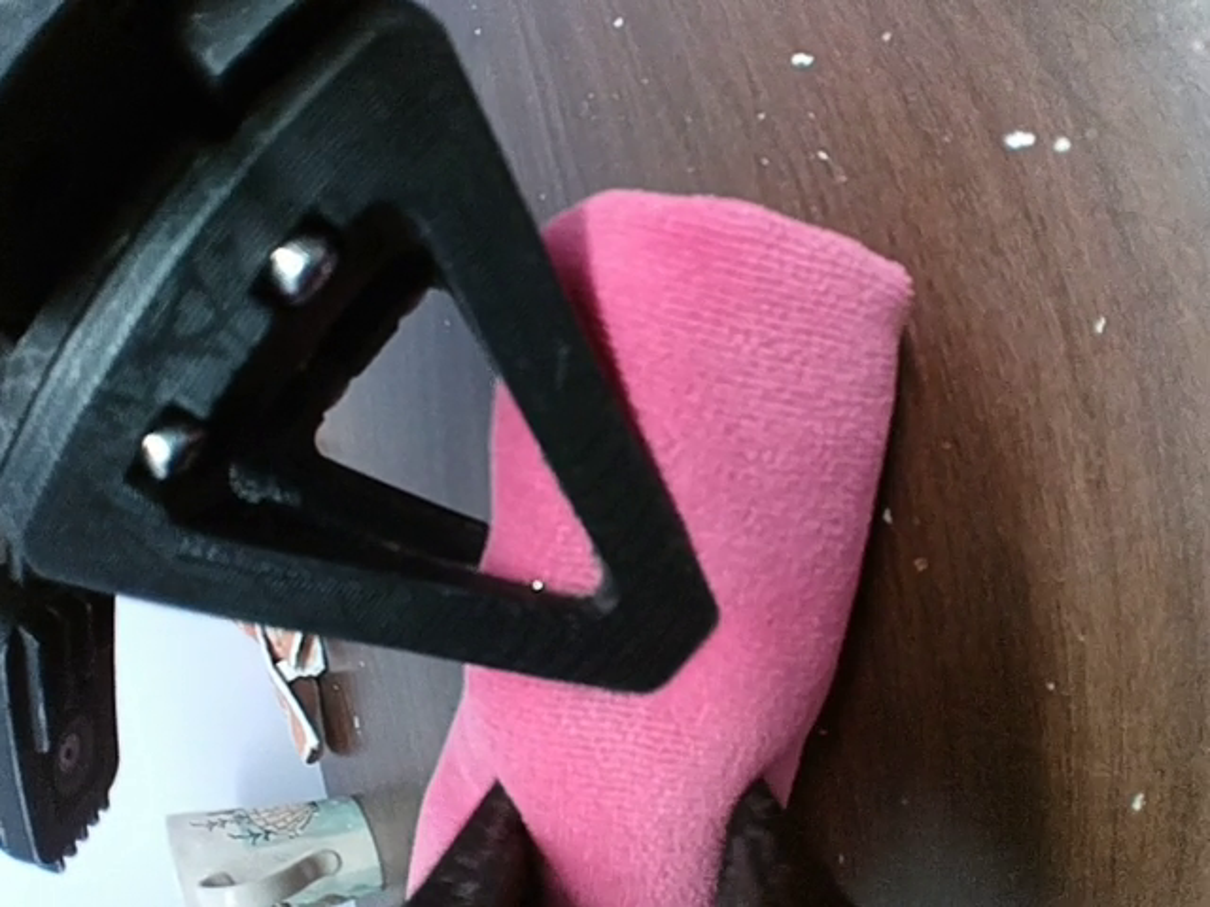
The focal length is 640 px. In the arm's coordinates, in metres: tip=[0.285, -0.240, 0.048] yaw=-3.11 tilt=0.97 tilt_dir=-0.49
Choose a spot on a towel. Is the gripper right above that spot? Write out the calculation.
Towel: at (745, 322)
Going straight down, the gripper lands at: (777, 739)
Gap right in the image ≈ 0.023 m (measured parallel to the ground, though from here the point appears left of the landing spot)
Gap up in the image ≈ 0.071 m
Image right, in the arm's axes = (cos(yaw), sin(yaw)) = (cos(-3.11), sin(-3.11)) = (-1.000, -0.032)
Image up, in the arm's axes = (-sin(yaw), cos(yaw)) = (0.032, -1.000)
Move = gap right * image right + gap up * image up = 0.023 * (-1.000, -0.032) + 0.071 * (0.032, -1.000) = (-0.021, -0.072) m
Target = tip + move = (0.285, -0.240) + (-0.021, -0.072) = (0.264, -0.312) m
Distance to move = sqrt((-0.021)^2 + (-0.072)^2) = 0.075 m
Lined up (within 0.02 m)? 0.075 >= 0.02, so no
